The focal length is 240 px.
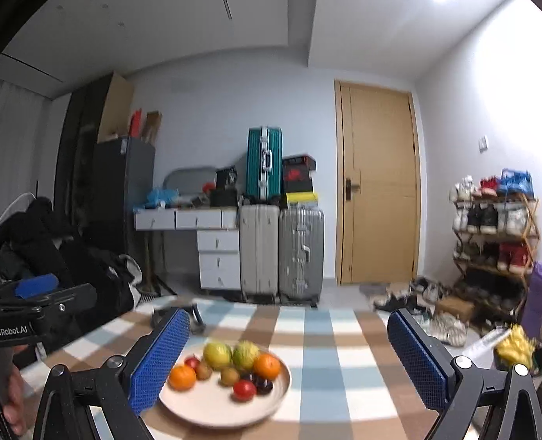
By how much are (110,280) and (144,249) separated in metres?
1.53

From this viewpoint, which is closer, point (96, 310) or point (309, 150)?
point (96, 310)

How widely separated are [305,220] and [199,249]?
0.87 metres

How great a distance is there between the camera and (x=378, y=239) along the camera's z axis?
2309 millimetres

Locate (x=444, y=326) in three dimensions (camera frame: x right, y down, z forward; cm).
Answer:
(98.3, 58.3, 99.7)

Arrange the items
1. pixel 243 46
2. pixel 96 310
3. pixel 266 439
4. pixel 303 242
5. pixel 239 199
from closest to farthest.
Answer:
1. pixel 266 439
2. pixel 96 310
3. pixel 303 242
4. pixel 239 199
5. pixel 243 46

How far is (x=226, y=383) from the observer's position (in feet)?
0.92

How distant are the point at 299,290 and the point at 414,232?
1481mm

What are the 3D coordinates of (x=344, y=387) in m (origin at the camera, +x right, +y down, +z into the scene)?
(0.106, 0.246, 0.280)

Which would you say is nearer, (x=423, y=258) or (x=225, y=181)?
(x=225, y=181)

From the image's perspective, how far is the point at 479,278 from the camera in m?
1.17

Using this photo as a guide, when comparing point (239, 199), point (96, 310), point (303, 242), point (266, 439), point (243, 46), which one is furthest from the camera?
point (243, 46)

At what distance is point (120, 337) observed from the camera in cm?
39.6

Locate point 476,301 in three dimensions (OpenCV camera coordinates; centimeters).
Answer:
(132.1, 49.0, 105.9)

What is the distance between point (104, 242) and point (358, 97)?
116.95 inches

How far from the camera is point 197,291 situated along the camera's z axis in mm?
2030

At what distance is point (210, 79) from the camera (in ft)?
7.72

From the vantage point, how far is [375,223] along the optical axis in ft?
7.56

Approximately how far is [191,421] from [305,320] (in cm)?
39.3

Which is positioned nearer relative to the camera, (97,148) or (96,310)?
(96,310)

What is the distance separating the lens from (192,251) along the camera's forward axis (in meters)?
2.34

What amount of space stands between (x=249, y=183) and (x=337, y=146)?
103.2 centimetres

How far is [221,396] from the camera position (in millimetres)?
262
